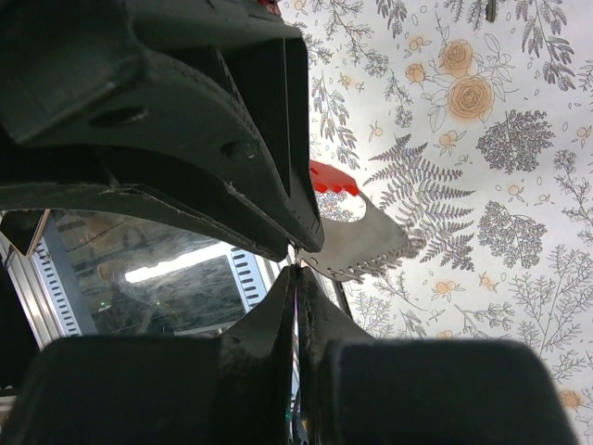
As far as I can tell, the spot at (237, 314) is 49.1 cm from the camera.
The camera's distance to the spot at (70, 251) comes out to 58.2 cm.
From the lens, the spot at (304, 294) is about 10.9 cm away.
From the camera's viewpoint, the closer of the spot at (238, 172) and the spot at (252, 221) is the spot at (238, 172).
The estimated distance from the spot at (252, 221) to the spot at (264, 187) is 2.8 cm.
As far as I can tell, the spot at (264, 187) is 10.1 cm from the camera.
